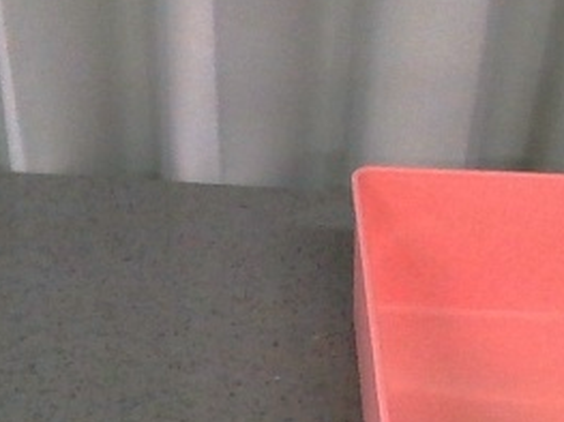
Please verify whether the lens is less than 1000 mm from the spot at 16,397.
yes

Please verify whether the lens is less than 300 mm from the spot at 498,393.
no

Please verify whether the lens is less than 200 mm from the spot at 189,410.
no

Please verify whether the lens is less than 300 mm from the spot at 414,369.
no

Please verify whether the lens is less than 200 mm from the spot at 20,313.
no

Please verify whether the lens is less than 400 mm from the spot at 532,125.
no

